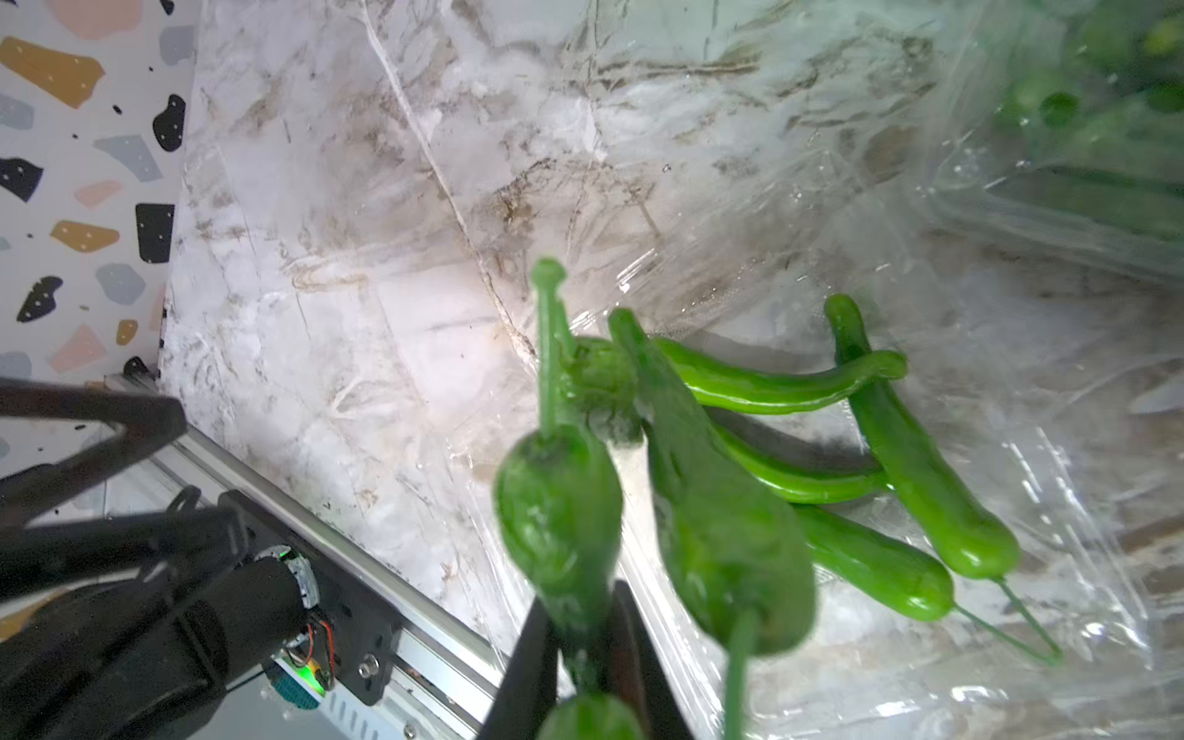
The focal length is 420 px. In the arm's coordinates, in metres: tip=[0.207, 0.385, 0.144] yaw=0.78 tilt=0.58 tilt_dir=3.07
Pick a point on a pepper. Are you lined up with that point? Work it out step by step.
Pepper: pixel (725, 386)
Going straight down, the gripper lands at: (684, 464)
Error right in the image ≈ 0.021 m
Error up in the image ≈ 0.040 m
Image right, in the arm's axes = (cos(yaw), sin(yaw)) = (cos(0.78), sin(0.78)) = (0.711, 0.703)
Image up, in the arm's axes = (-sin(yaw), cos(yaw)) = (-0.703, 0.711)
Move = error right * image right + error up * image up = 0.021 * (0.711, 0.703) + 0.040 * (-0.703, 0.711) = (-0.013, 0.043) m
Target = tip + move = (0.207, 0.385) + (-0.013, 0.043) = (0.194, 0.428) m
Length of the move = sqrt((-0.013)^2 + 0.043^2) = 0.045 m
Lined up (within 0.02 m)? 0.045 >= 0.02, so no
